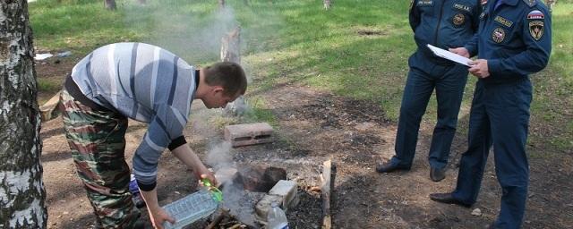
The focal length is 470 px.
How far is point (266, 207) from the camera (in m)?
3.645
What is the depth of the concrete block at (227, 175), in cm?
406.6
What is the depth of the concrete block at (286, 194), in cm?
389.5
